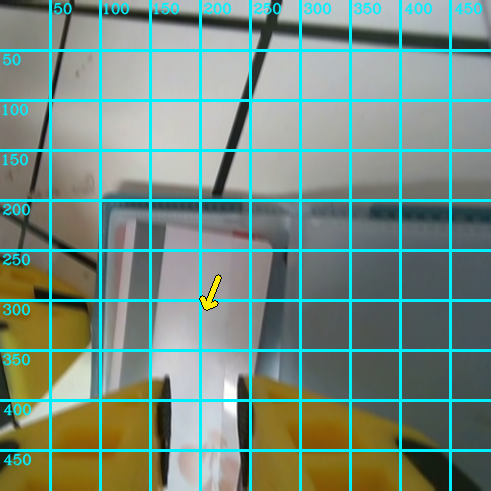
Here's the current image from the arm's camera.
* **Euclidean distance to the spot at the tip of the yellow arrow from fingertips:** 4 cm
